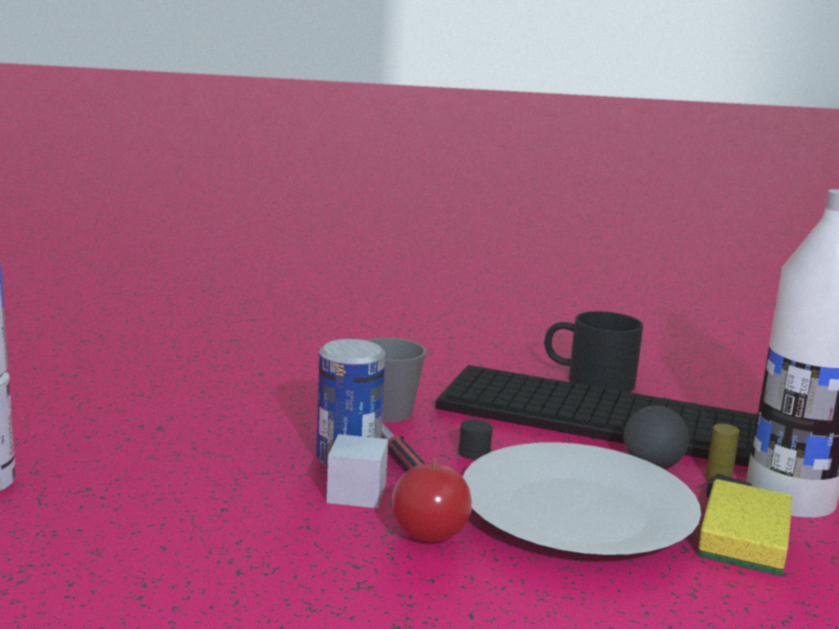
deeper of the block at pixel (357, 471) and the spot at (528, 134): spot at (528, 134)
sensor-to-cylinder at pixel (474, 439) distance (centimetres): 106.8
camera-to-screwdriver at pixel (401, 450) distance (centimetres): 104.9
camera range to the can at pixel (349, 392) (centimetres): 100.1
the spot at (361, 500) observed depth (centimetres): 96.3
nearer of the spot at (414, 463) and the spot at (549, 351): spot at (414, 463)
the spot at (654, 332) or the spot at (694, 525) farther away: spot at (654, 332)
